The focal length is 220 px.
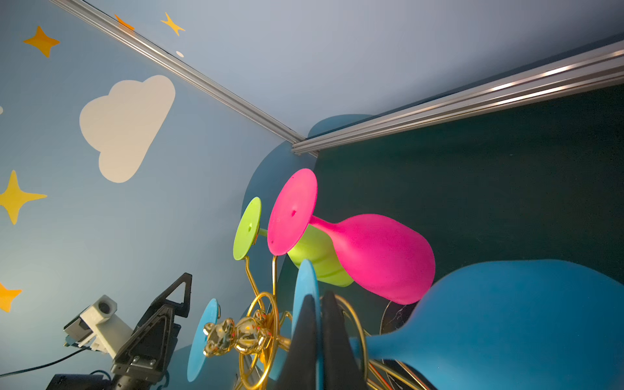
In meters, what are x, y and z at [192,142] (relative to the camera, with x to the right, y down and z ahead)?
(-0.383, -0.104, 0.691)

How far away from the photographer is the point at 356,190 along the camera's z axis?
1.992ft

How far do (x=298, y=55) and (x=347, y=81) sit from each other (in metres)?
0.116

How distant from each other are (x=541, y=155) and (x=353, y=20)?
1.093 ft

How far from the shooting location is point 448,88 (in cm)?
39.7

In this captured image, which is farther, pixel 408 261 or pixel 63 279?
pixel 63 279

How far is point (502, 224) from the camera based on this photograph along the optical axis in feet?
1.049

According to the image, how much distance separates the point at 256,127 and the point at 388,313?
665 mm

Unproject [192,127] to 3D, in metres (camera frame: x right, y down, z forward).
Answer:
(-0.383, -0.147, 0.691)

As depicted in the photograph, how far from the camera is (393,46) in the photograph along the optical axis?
0.361 metres

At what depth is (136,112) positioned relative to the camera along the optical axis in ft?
2.032

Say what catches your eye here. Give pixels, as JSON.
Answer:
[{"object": "blue wine glass", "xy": [523, 321]}]

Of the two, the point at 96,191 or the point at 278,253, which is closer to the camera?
the point at 278,253

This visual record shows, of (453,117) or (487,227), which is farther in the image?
(453,117)

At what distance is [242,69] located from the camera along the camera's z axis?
1.888 feet

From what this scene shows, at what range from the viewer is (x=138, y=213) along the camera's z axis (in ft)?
2.040

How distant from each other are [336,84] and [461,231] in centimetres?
36.6

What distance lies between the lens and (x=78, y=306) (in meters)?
0.560
